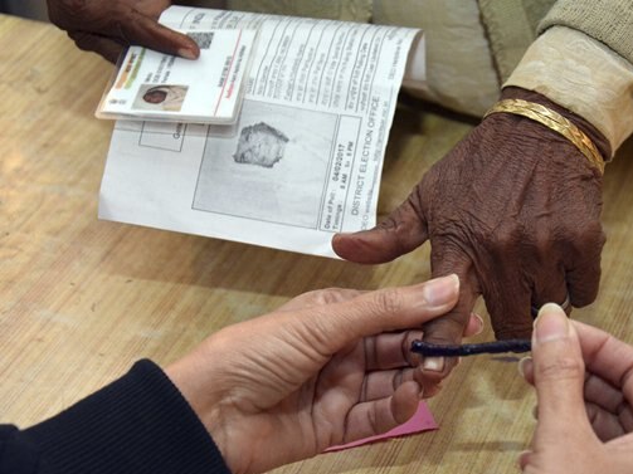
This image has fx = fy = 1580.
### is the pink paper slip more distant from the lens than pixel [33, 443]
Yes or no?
yes

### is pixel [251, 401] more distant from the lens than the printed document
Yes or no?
no

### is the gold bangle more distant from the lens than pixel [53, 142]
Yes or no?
no

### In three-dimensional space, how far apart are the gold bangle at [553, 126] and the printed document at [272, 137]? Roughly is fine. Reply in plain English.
It's about 170 millimeters.

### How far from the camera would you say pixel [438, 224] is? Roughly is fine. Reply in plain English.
It's 793 millimeters away.

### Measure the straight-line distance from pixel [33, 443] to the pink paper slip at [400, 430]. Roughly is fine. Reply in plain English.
196 millimeters or so.

